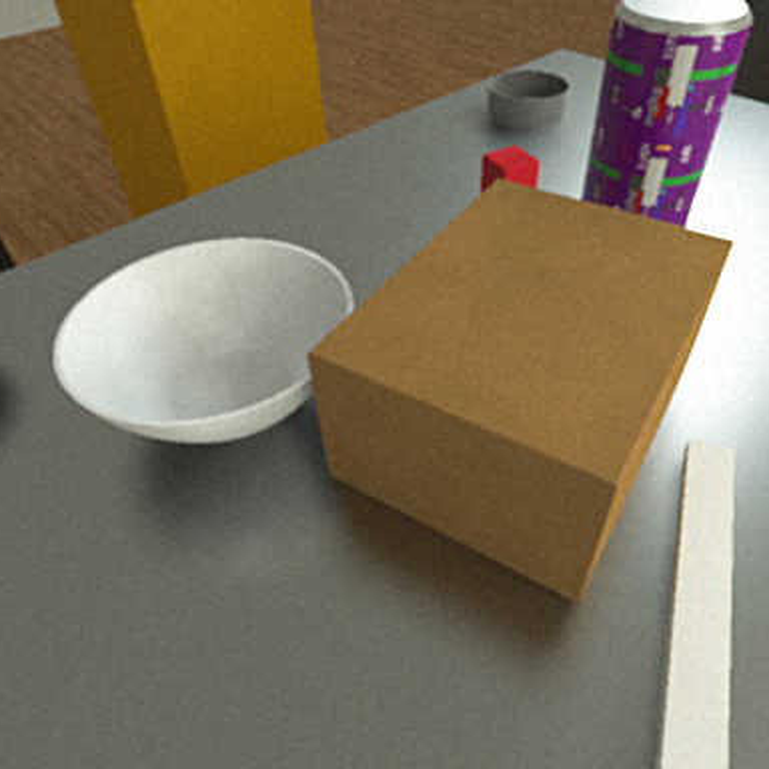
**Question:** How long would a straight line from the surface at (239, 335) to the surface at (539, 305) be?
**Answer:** approximately 15.7 cm

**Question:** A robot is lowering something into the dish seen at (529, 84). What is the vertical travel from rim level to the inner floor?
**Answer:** approximately 2.0 cm

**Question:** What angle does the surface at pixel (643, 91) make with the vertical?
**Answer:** approximately 0°

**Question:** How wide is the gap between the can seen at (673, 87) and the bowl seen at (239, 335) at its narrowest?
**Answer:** approximately 17.3 cm

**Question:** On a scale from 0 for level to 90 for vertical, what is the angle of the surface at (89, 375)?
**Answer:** approximately 60°

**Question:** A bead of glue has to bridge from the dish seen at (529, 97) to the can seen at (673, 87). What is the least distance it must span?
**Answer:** approximately 11.5 cm

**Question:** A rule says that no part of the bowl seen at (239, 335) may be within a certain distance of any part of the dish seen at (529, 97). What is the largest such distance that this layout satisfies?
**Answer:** approximately 27.8 cm

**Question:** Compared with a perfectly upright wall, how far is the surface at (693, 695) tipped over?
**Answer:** approximately 90°

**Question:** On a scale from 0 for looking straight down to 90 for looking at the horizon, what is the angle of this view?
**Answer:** approximately 45°

